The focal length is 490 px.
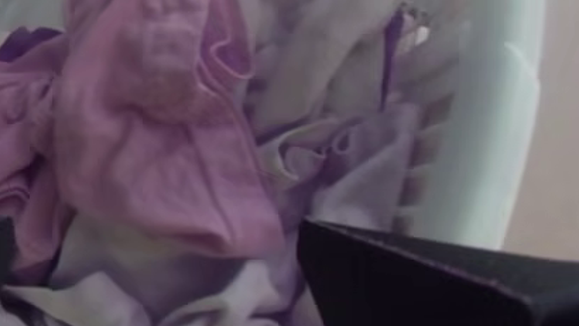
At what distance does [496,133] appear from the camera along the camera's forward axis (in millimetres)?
186

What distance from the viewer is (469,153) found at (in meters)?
0.192

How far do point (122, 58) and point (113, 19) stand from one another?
0.86 inches

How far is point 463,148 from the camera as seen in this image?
0.196m

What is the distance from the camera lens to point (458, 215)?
18.5cm

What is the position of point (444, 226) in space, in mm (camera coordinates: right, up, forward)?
(63, -26, 188)

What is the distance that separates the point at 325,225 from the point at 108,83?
0.529 ft

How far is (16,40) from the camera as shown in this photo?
1.121 ft

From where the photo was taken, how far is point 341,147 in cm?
26.4

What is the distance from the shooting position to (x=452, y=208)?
18.8 centimetres

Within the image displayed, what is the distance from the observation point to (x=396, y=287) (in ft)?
0.262

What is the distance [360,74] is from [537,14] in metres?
0.115

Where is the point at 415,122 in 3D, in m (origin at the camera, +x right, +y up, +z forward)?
(0.066, 0.019, 0.247)

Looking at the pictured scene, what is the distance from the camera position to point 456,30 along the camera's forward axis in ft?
0.782

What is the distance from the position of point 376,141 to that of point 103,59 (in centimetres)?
14.6

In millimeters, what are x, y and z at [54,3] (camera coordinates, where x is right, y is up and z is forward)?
(-228, 158, 422)
